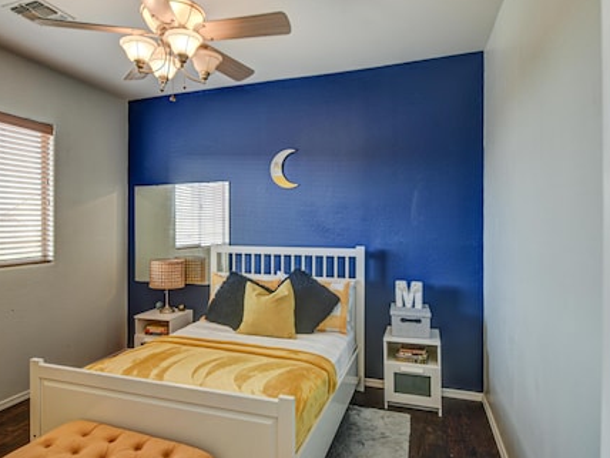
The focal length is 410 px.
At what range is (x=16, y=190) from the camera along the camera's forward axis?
3.05m

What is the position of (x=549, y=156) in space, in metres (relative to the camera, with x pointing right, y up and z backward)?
(0.95, 0.29, -1.67)

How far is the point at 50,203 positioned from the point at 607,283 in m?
3.77

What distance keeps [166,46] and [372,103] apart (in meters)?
2.10

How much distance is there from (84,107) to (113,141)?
0.48 m

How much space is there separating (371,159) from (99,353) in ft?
10.5

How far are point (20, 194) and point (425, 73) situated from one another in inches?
137

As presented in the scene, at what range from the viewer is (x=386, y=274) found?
3575 mm

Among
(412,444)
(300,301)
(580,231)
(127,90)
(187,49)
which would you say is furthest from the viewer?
(127,90)

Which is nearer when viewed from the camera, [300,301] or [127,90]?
[300,301]

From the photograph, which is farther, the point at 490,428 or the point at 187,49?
the point at 490,428

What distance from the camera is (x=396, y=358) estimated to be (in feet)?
10.7

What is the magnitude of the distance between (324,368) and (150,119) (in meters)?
3.19

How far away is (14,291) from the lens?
301 centimetres

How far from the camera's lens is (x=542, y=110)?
1.76 meters

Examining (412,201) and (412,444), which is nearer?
(412,444)

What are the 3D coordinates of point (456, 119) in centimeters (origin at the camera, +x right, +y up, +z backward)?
(122, 90, -338)

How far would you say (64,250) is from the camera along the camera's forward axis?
3.48 meters

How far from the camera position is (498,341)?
9.31ft

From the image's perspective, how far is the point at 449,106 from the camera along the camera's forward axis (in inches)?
133

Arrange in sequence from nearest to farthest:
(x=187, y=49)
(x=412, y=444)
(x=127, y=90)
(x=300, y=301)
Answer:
1. (x=187, y=49)
2. (x=412, y=444)
3. (x=300, y=301)
4. (x=127, y=90)

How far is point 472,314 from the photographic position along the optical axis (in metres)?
3.41

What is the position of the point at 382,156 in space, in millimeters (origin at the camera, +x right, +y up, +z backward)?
(656, 636, -3556)
